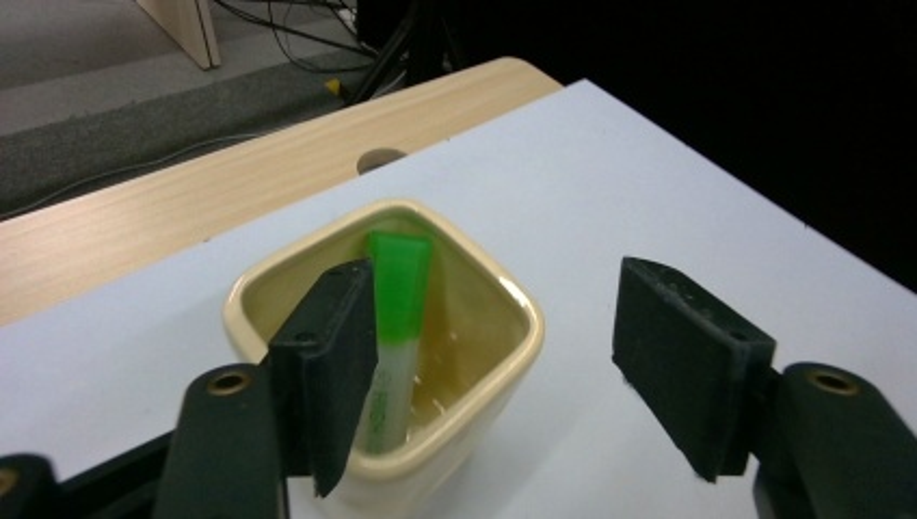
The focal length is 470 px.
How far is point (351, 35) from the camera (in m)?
1.797
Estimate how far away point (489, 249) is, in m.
0.325
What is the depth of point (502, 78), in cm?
51.4
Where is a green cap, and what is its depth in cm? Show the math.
Pixel: (399, 251)
Opposite edges: (401, 234), (401, 342)
Size in pixels = 342 - 234 = 108 px
True size ≈ 4.1 cm
Depth = focal length · true size / size in pixels = 470 · 4.1 / 108 = 17.8 cm
